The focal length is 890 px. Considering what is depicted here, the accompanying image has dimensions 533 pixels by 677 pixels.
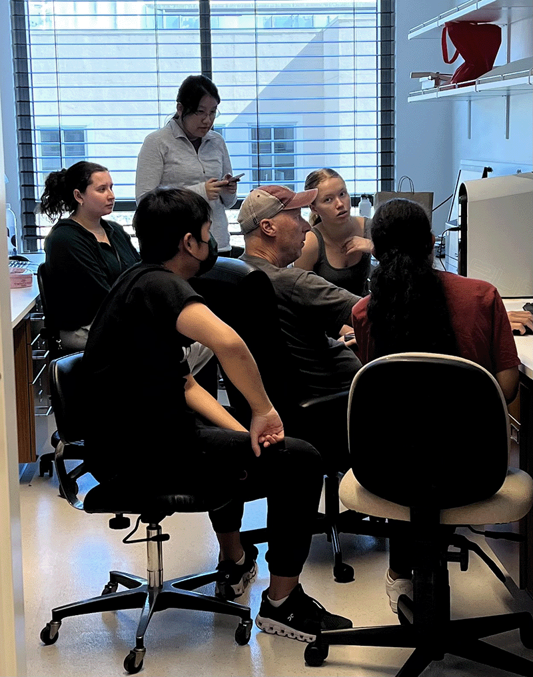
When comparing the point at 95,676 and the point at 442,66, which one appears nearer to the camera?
the point at 95,676

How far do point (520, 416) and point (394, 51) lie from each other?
10.8 ft

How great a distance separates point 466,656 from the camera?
211cm

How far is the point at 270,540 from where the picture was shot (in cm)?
234

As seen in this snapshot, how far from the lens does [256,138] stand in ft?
16.9

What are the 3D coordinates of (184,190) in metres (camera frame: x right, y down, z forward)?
(-0.22, -0.39, 2.33)

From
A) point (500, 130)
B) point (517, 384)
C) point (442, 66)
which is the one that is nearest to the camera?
point (517, 384)

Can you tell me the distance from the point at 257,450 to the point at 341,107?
3.39 meters

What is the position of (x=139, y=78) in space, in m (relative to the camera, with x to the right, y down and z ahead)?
(-0.73, -1.49, 5.07)

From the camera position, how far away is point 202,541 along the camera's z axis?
3084 mm

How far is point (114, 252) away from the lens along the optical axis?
3670mm

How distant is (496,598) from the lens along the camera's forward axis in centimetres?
260

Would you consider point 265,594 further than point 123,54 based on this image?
No

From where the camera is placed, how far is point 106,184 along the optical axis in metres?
3.59

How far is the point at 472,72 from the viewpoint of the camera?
353 cm

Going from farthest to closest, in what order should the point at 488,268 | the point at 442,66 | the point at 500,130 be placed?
the point at 442,66, the point at 500,130, the point at 488,268

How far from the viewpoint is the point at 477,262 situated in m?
3.21

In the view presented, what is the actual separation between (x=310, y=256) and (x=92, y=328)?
1199 mm

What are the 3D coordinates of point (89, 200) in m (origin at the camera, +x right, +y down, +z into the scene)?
(-0.71, -0.55, 3.57)

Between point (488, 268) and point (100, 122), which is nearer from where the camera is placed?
point (488, 268)

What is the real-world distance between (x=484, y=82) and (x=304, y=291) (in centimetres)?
117

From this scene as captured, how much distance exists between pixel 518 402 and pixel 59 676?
54.8 inches

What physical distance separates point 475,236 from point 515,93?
939mm
